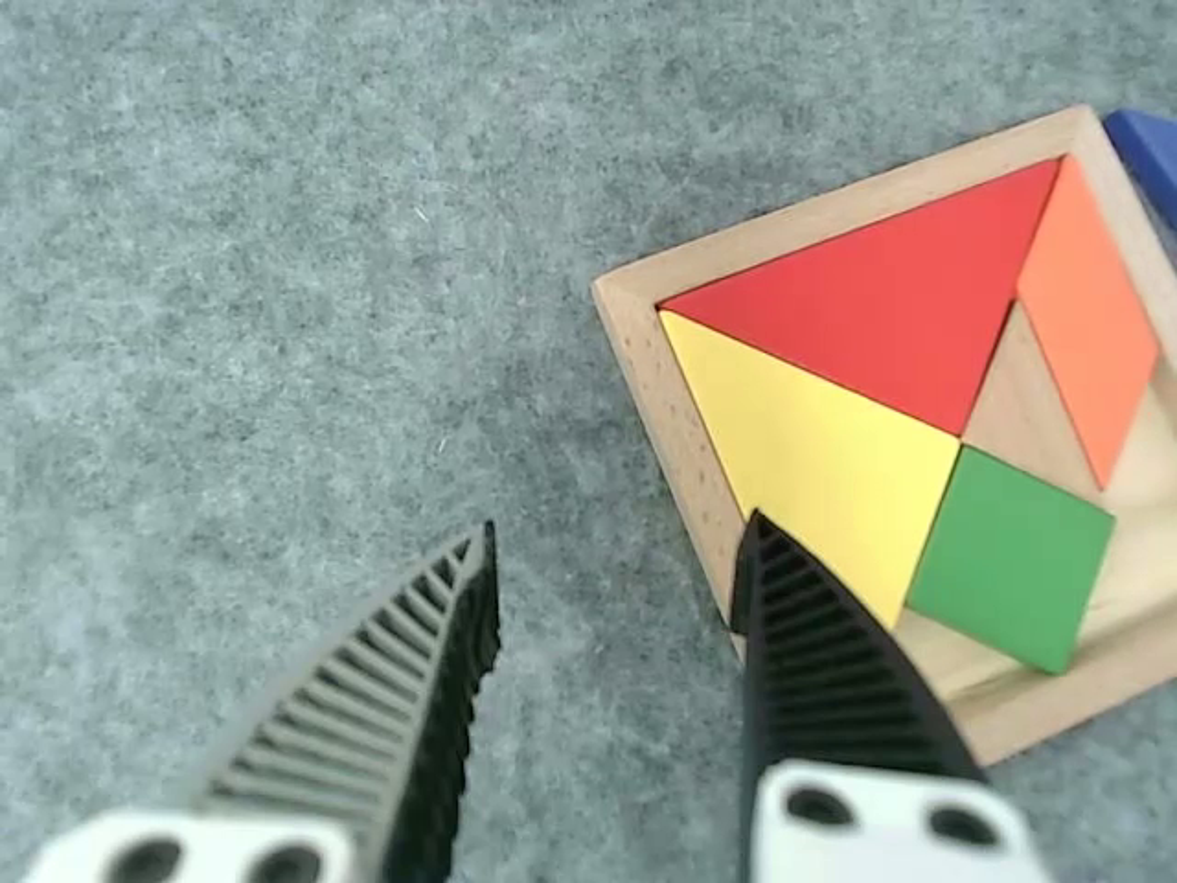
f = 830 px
Not the length, the width: how wide is the green square at pixel [1014, 550]? Roughly is fine. -> 32 mm
